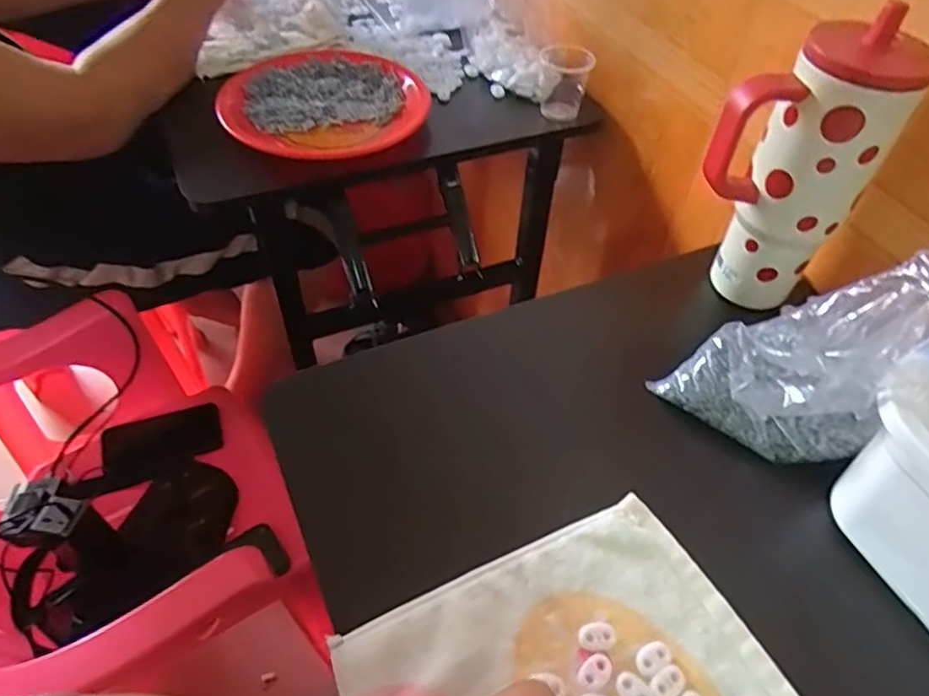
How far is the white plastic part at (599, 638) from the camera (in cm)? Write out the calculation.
Endpoints: (577, 637), (617, 637)
Real span ≈ 2.3 cm
Span in the image = 617 − 577 = 40 px
Focal length ≈ 630 px
Distance from the camera = focal length × real span / span in the image = 630 × 2.3 / 40 = 36.2 cm
